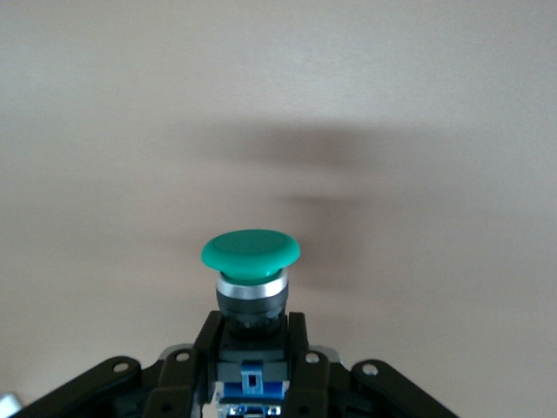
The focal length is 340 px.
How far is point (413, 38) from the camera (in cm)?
23.9
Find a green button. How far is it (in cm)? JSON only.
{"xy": [250, 256], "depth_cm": 12.5}
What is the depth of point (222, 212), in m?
0.296
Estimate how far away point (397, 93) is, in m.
0.251
